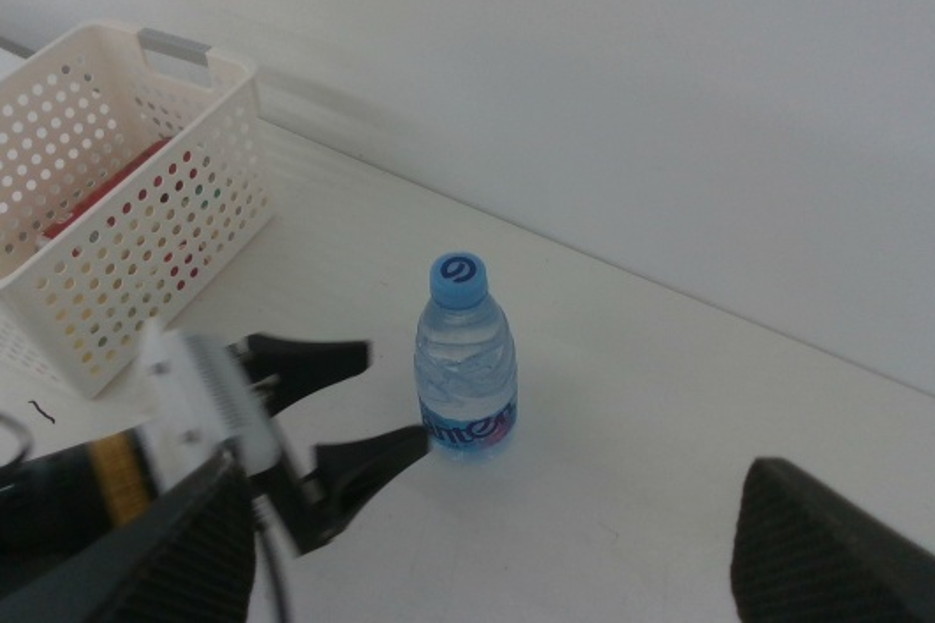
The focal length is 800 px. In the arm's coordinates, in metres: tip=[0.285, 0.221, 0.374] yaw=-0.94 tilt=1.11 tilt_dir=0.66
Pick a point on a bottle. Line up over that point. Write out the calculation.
Bottle: at (465, 370)
Where the gripper would land: below the picture
Error right in the picture ≈ -0.010 m
Error up in the picture ≈ 0.234 m
Picture right, in the arm's axes = (cos(yaw), sin(yaw)) = (cos(-0.94), sin(-0.94)) = (0.590, -0.808)
Picture up, in the arm's axes = (-sin(yaw), cos(yaw)) = (0.808, 0.590)
Move = error right × picture right + error up × picture up = -0.010 × (0.590, -0.808) + 0.234 × (0.808, 0.590) = (0.183, 0.146) m
New position = tip + move = (0.285, 0.221) + (0.183, 0.146) = (0.468, 0.367) m
Distance to move = √(0.183² + 0.146²) = 0.234 m
Lined up before the move (within 0.02 m)? 0.234 ≥ 0.02, so no
